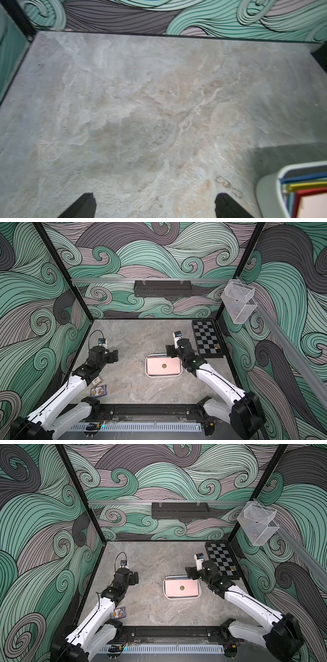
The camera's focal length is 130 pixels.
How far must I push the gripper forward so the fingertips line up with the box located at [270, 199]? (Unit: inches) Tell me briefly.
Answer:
The box located at [270, 199]: 3.3 in.
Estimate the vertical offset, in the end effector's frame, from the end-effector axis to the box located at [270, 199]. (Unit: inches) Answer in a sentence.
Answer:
Nudge it 4.8 in down.
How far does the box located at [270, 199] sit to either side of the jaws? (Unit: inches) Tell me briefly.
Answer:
Around 7.6 in to the right.
